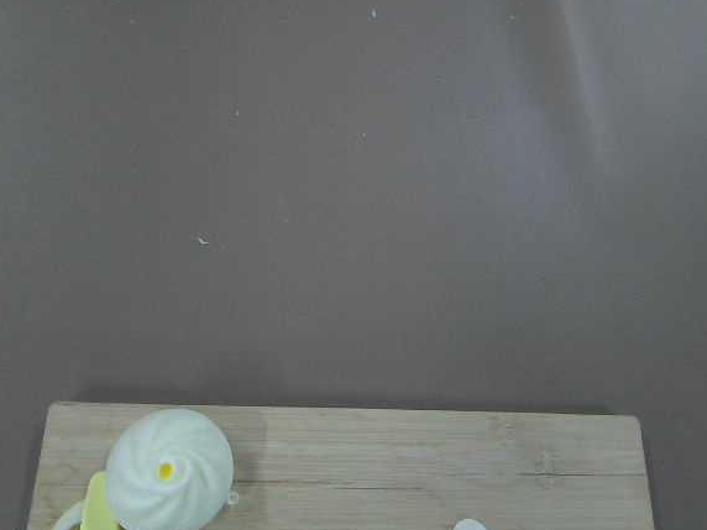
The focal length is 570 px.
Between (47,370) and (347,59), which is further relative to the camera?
(347,59)

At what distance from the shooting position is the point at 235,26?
0.403 metres

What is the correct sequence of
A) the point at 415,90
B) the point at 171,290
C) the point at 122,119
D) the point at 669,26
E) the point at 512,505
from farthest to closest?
1. the point at 669,26
2. the point at 415,90
3. the point at 122,119
4. the point at 171,290
5. the point at 512,505

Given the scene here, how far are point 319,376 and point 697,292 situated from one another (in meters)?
0.260

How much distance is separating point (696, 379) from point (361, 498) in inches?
8.96

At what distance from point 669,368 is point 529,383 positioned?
0.095 metres

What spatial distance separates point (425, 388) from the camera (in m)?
0.335

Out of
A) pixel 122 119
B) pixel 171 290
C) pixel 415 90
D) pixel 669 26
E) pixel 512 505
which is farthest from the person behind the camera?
pixel 669 26

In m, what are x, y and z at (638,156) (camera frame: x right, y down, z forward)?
(0.206, -0.079, 0.411)

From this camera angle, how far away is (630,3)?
0.461 m

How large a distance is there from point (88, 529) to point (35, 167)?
0.691ft

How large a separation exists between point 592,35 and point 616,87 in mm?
48

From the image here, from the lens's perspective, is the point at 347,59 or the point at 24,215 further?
the point at 347,59

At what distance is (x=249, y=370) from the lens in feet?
1.070

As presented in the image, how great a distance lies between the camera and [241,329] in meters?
0.334

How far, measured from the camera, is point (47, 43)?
38.0cm

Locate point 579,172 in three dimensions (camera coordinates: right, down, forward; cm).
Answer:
(15.8, -6.5, 39.9)

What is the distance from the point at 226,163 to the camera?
367mm

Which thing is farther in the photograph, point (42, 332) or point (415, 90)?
point (415, 90)

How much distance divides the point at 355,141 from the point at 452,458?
0.685 feet

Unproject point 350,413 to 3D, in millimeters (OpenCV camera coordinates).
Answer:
(-2, 80, 310)

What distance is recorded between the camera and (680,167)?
41.3 centimetres

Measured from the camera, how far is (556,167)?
0.398 meters
